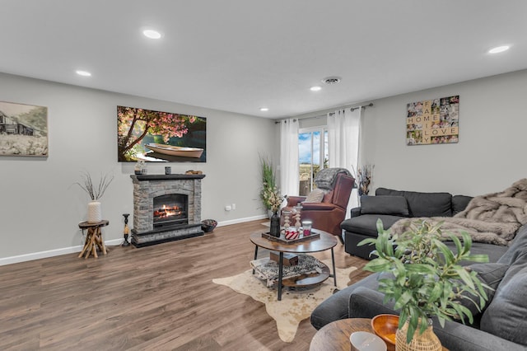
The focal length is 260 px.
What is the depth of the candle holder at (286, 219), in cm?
304.1
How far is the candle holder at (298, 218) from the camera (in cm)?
307.6
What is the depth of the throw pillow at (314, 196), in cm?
477.3
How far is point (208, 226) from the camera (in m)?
5.113
